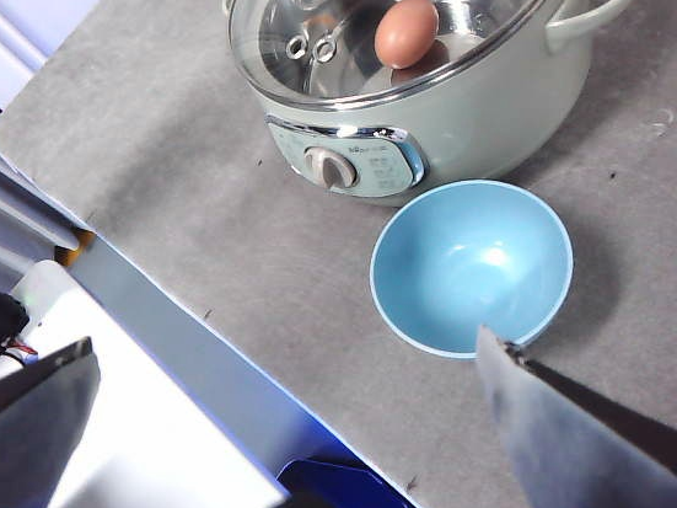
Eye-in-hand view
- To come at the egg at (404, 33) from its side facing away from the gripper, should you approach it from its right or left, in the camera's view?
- right
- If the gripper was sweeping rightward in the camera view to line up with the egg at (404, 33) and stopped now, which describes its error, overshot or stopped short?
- stopped short
